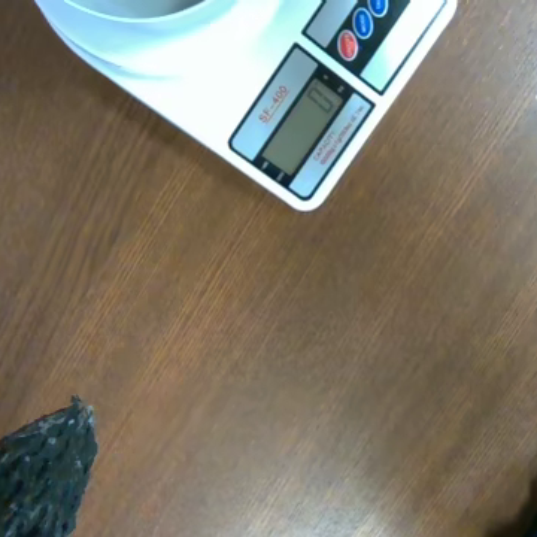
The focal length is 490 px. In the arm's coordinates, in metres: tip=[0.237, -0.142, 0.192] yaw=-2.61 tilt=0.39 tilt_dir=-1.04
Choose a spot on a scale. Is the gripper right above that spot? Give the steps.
Scale: pixel (272, 75)
Spot straight below the gripper: (325, 301)
Offset right in the picture ≈ -0.031 m
Offset up in the picture ≈ 0.127 m
Picture right, in the arm's axes = (cos(yaw), sin(yaw)) = (cos(-2.61), sin(-2.61)) = (-0.862, -0.507)
Picture up, in the arm's axes = (-sin(yaw), cos(yaw)) = (0.507, -0.862)
Move = offset right * picture right + offset up * picture up = -0.031 * (-0.862, -0.507) + 0.127 * (0.507, -0.862) = (0.091, -0.094) m
Goal = tip + move = (0.237, -0.142) + (0.091, -0.094) = (0.328, -0.236) m
Distance to move = sqrt(0.091^2 + (-0.094)^2) = 0.131 m
Lined up (within 0.02 m)? 0.131 >= 0.02, so no
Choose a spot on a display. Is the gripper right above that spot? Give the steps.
Display: pixel (315, 109)
Spot straight below the gripper: (325, 301)
Offset right in the picture ≈ -0.007 m
Offset up in the picture ≈ 0.111 m
Picture right, in the arm's axes = (cos(yaw), sin(yaw)) = (cos(-2.61), sin(-2.61)) = (-0.862, -0.507)
Picture up, in the arm's axes = (-sin(yaw), cos(yaw)) = (0.507, -0.862)
Move = offset right * picture right + offset up * picture up = -0.007 * (-0.862, -0.507) + 0.111 * (0.507, -0.862) = (0.062, -0.092) m
Goal = tip + move = (0.237, -0.142) + (0.062, -0.092) = (0.299, -0.234) m
Distance to move = sqrt(0.062^2 + (-0.092)^2) = 0.111 m
Lined up (within 0.02 m)? 0.111 >= 0.02, so no
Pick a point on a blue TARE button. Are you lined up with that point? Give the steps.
Blue TARE button: pixel (358, 23)
Spot straight below the gripper: (325, 301)
Offset right in the picture ≈ 0.016 m
Offset up in the picture ≈ 0.158 m
Picture right, in the arm's axes = (cos(yaw), sin(yaw)) = (cos(-2.61), sin(-2.61)) = (-0.862, -0.507)
Picture up, in the arm's axes = (-sin(yaw), cos(yaw)) = (0.507, -0.862)
Move = offset right * picture right + offset up * picture up = 0.016 * (-0.862, -0.507) + 0.158 * (0.507, -0.862) = (0.066, -0.144) m
Goal = tip + move = (0.237, -0.142) + (0.066, -0.144) = (0.303, -0.286) m
Distance to move = sqrt(0.066^2 + (-0.144)^2) = 0.158 m
Lined up (within 0.02 m)? 0.158 >= 0.02, so no
